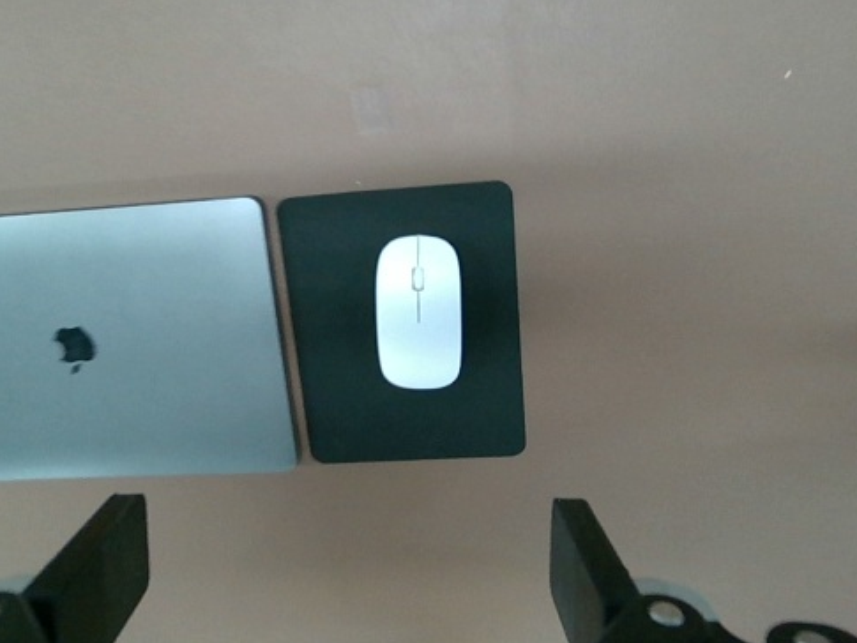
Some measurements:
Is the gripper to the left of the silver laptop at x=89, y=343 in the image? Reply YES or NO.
NO

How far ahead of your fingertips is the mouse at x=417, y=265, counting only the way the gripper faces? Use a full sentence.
In the pointing direction, the distance still to close between the jaws and the mouse at x=417, y=265 is 31.0 cm.

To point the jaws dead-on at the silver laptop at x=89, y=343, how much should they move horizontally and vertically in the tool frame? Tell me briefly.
It's 21.5 cm left and 3.2 cm down.

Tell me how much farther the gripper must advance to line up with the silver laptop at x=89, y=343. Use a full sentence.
For the fingertips to be even with the silver laptop at x=89, y=343, the arm must advance 33.5 cm.

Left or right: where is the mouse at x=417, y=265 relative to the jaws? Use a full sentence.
For alignment with the mouse at x=417, y=265, the direction of travel is right.

